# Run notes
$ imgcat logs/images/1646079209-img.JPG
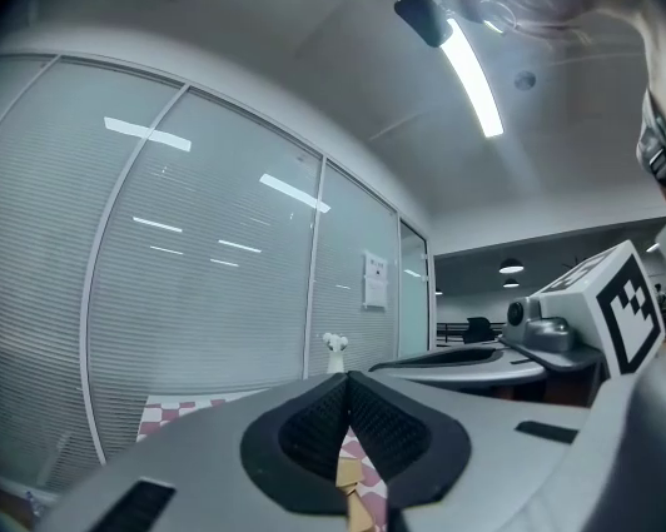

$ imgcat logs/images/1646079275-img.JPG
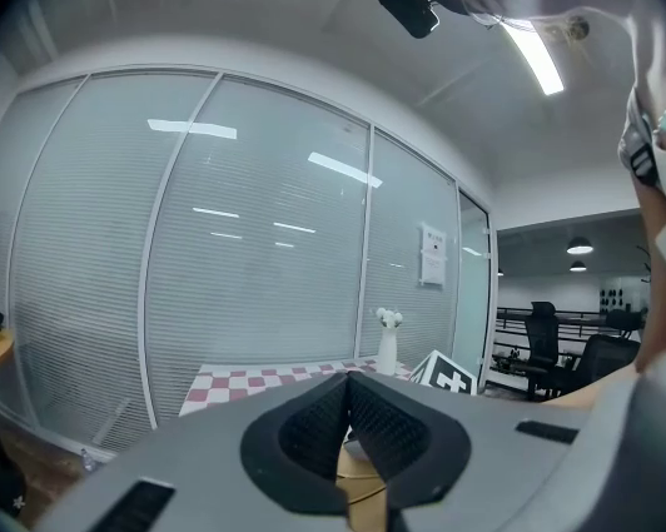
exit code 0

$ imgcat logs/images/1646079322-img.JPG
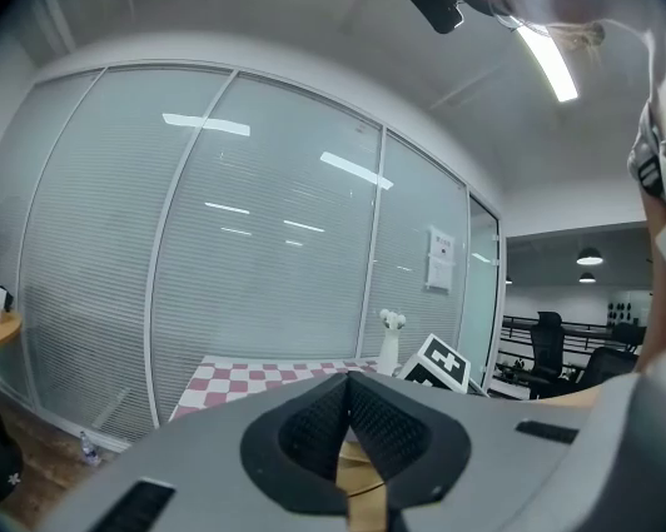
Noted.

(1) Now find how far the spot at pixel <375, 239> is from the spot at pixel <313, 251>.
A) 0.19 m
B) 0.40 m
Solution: B) 0.40 m
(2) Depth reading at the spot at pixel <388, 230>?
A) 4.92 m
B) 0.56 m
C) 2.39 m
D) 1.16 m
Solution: D) 1.16 m
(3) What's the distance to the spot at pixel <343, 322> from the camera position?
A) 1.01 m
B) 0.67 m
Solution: A) 1.01 m
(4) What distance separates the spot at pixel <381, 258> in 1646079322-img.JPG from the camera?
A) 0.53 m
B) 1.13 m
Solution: B) 1.13 m
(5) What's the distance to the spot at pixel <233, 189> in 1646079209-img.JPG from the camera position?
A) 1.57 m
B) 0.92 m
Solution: B) 0.92 m
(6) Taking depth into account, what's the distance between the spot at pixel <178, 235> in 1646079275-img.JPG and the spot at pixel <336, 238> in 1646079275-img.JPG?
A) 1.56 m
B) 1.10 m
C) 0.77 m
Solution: C) 0.77 m
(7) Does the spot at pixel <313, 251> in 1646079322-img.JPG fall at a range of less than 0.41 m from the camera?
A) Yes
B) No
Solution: B) No
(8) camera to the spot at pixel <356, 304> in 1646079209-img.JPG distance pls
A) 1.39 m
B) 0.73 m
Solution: A) 1.39 m
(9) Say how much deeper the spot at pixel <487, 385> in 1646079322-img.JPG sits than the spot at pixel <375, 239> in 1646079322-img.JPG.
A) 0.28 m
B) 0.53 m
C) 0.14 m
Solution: B) 0.53 m
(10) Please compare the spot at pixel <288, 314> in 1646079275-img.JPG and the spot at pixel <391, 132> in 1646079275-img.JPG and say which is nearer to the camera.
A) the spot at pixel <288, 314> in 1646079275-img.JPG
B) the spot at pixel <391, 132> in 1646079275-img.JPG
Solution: A) the spot at pixel <288, 314> in 1646079275-img.JPG
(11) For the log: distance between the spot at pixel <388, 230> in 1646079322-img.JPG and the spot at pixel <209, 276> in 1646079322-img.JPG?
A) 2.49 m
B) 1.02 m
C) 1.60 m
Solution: B) 1.02 m
